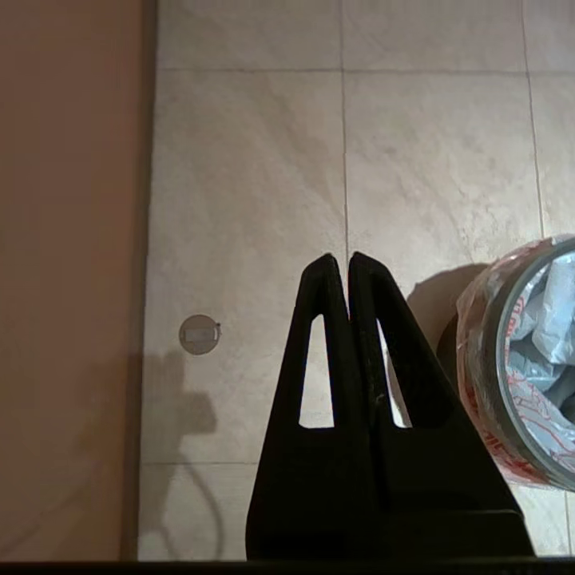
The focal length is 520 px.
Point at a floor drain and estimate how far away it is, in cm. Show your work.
Location: (201, 330)
Opposite edges: (179, 335), (220, 335)
Size in pixels = 220 - 179 = 41 px
Physical size ≈ 6.1 cm
Distance from the camera = focal length × physical size / size in pixels = 520 × 6.1 / 41 = 77.4 cm
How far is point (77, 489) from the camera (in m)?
0.544
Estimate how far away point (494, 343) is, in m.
0.486
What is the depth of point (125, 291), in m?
0.704
